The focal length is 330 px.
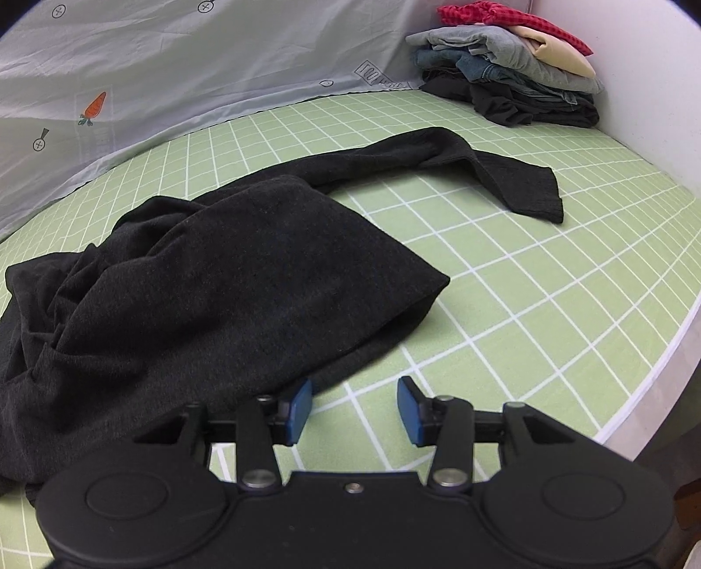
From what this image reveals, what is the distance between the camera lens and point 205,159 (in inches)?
14.77

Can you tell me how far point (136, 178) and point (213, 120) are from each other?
198mm

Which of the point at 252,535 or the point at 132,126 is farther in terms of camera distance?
the point at 132,126

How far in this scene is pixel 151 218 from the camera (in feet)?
0.715

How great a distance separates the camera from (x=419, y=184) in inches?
11.70

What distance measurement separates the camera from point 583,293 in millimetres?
202

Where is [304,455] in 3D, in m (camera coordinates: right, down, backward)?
(-0.026, 0.073, -0.145)

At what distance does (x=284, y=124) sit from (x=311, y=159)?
0.774ft

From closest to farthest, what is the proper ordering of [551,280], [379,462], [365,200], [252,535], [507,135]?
1. [252,535]
2. [379,462]
3. [551,280]
4. [365,200]
5. [507,135]

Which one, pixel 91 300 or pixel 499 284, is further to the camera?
pixel 499 284

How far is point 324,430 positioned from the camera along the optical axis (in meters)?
0.153

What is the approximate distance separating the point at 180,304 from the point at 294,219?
0.084m

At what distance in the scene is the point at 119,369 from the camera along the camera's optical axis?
0.151 meters

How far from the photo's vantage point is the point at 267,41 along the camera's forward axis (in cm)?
43.5

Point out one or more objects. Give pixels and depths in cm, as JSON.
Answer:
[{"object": "sheet", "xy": [547, 280], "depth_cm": 21.1}]

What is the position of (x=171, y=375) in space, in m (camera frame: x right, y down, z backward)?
(-0.107, 0.041, -0.162)

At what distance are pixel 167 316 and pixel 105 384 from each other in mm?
59

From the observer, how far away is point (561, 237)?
0.244 m
